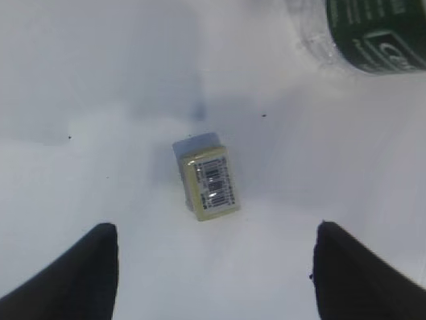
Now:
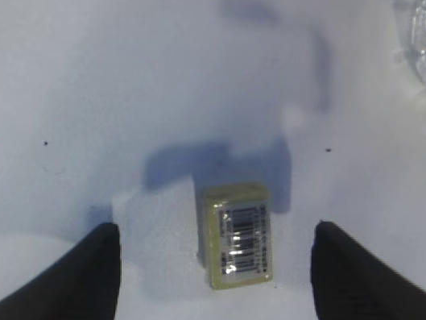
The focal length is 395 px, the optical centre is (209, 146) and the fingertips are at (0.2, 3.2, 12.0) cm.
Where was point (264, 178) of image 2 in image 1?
[223, 141]
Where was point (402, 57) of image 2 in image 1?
[301, 45]
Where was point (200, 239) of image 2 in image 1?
[186, 191]
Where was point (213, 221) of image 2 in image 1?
[191, 173]
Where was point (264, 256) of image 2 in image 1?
[231, 193]
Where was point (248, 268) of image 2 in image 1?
[221, 203]
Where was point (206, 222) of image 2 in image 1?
[188, 178]
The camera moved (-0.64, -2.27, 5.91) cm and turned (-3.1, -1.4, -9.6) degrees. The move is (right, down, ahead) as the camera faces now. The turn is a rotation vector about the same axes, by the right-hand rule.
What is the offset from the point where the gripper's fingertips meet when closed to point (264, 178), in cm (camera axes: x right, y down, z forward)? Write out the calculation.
In image 1: (223, 141)
Lens distortion: small
With the camera's turn undone = (223, 141) rotated by (3.1, 1.4, 9.6) degrees = (235, 123)
Parallax in y = 123 - 178 = -55 px
Pixels from centre = 123 - 146 = -23 px
Depth = (focal length * move down - pixels from centre * move ahead) / parallax = (395 * (-2.27) - (-23) * 5.91) / (-55) = (-896.65 - (-135.93)) / (-55) = -760.72 / (-55) = 13.8 cm
Right of the camera = (x - centre x) * depth / focal length = (264 - 209) * 13.8 / 395 = 1.9 cm
Down from the camera = (y - centre y) * depth / focal length = (178 - 146) * 13.8 / 395 = 1.1 cm
Offset = (right, down, depth) - fingertips = (1.9, 1.1, 13.8) - (0.2, 3.2, 12.0) = (1.7, -2.1, 1.8) cm
Would closing now pinch that exact spot? no
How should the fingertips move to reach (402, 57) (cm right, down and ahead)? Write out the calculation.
In image 1: (301, 45)
Lens distortion: small
With the camera's turn undone = (301, 45) rotated by (3.1, 1.4, 9.6) degrees = (330, 39)
Parallax in x = 330 - 402 = -72 px
Pixels from centre = 330 - 209 = 121 px
Depth = (focal length * move right - pixels from centre * move ahead) / parallax = (395 * (-0.64) - 121 * 5.91) / (-72) = (-252.8 - 715.11) / (-72) = -967.91 / (-72) = 13.4 cm
Right of the camera = (x - centre x) * depth / focal length = (402 - 209) * 13.4 / 395 = 6.5 cm
Down from the camera = (y - centre y) * depth / focal length = (57 - 146) * 13.4 / 395 = -3.0 cm
Offset = (right, down, depth) - fingertips = (6.5, -3.0, 13.4) - (0.2, 3.2, 12.0) = (6.3, -6.2, 1.4) cm
Would closing now pinch that exact spot? no
